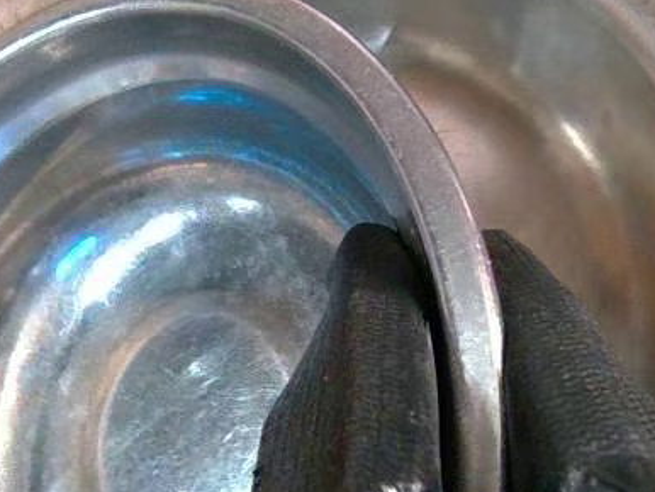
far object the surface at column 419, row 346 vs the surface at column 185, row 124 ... The surface at column 185, row 124
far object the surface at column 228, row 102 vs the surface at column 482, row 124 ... The surface at column 482, row 124
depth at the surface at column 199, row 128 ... 133 mm
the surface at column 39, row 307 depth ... 150 mm
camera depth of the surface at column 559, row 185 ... 142 mm
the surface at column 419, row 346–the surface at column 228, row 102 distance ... 72 mm
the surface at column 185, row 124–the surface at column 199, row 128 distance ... 3 mm
